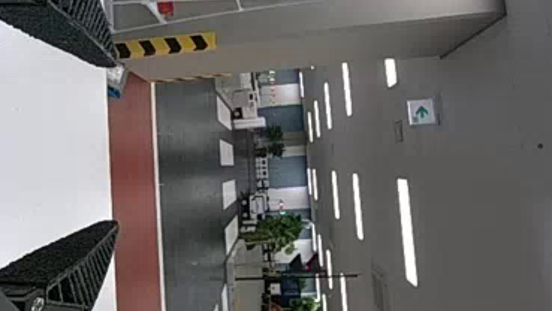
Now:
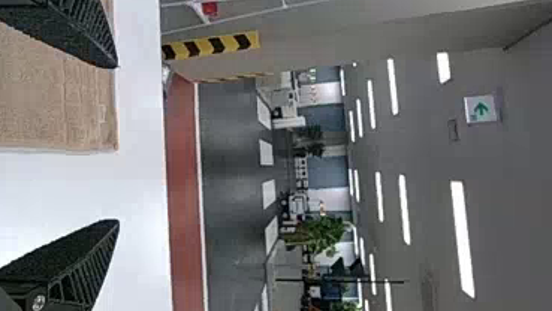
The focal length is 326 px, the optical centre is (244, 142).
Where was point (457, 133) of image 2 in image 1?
[401, 134]
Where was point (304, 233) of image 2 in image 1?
[264, 232]
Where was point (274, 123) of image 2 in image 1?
[235, 123]
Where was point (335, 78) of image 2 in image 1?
[294, 80]
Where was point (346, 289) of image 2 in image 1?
[304, 284]
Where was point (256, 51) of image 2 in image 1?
[213, 52]
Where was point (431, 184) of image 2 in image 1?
[380, 182]
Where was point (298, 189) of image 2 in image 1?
[258, 188]
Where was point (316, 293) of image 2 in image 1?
[276, 290]
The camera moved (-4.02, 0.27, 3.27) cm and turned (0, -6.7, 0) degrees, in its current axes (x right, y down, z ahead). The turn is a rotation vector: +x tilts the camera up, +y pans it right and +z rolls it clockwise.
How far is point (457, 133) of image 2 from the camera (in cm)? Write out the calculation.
Match in image 1: (401, 134)
Lens distortion: small
With the camera's turn undone = (401, 134) rotated by (0, 6.7, 0) degrees = (451, 133)
Shift in x = 451 - 457 = -6 px, too small to triangulate
Depth: about 362.8 cm
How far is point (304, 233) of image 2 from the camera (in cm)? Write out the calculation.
Match in image 1: (264, 232)
Lens distortion: small
With the camera's turn undone = (264, 232) rotated by (0, 6.7, 0) degrees = (303, 233)
Shift in x = 303 - 304 = -1 px, too small to triangulate
Depth: about 887.2 cm
